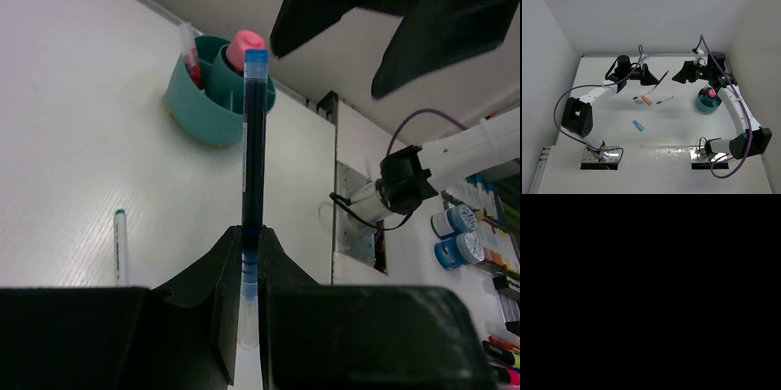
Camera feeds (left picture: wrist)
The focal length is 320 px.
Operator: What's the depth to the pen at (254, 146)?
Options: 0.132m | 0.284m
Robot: 0.132m
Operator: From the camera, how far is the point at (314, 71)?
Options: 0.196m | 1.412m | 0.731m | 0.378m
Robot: 0.731m
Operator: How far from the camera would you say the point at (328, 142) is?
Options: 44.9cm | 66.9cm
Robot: 66.9cm
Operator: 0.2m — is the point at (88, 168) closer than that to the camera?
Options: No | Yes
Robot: No
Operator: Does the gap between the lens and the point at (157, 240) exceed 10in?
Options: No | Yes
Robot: Yes
